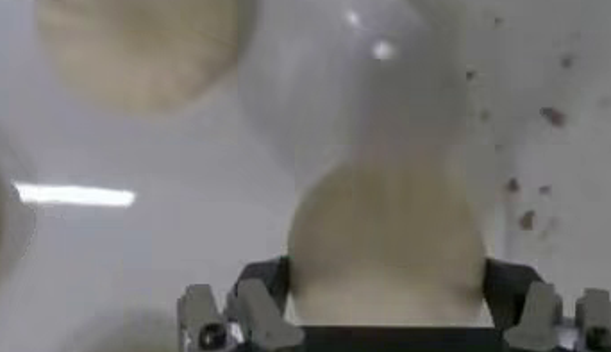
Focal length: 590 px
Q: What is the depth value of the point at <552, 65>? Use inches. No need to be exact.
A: The point at <552, 65> sits about 13 in away.
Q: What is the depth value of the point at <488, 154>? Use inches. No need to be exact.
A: It's 13 in away.
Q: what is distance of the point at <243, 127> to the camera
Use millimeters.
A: The depth is 312 mm.
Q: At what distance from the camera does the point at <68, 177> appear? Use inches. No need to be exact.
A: The camera is 12 in from the point at <68, 177>.
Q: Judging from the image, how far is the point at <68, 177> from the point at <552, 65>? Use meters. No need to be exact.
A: Roughly 0.27 m.
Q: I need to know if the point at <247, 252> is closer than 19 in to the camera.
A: yes
